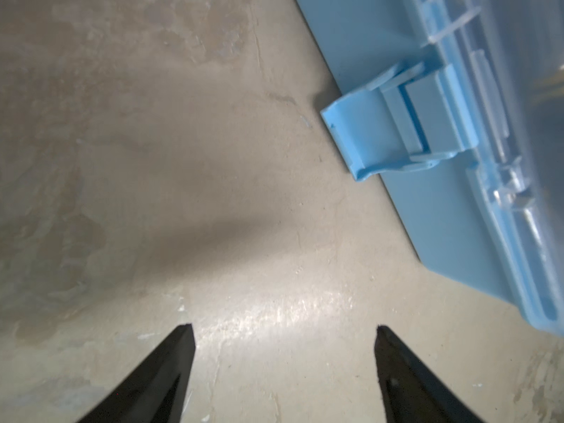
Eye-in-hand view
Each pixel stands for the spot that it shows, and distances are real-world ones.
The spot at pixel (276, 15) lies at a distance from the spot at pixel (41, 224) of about 153 mm.
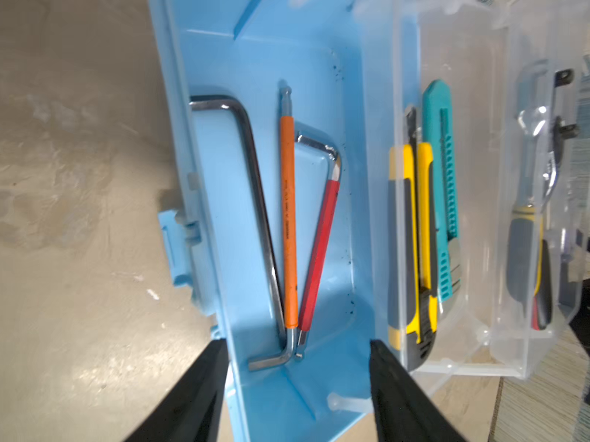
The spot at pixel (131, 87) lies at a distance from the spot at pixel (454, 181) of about 219 mm.
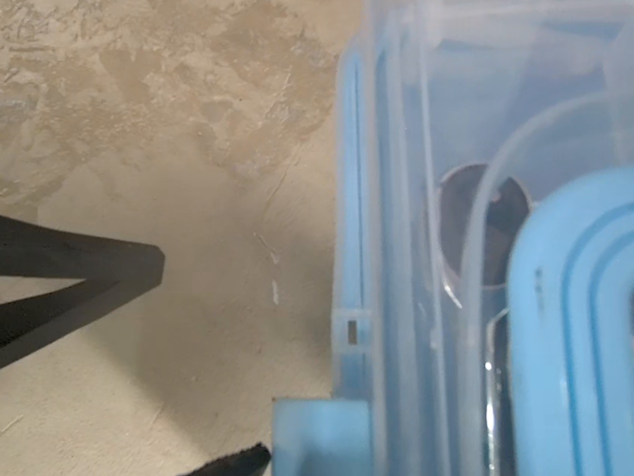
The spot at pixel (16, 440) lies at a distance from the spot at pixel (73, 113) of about 146 mm.
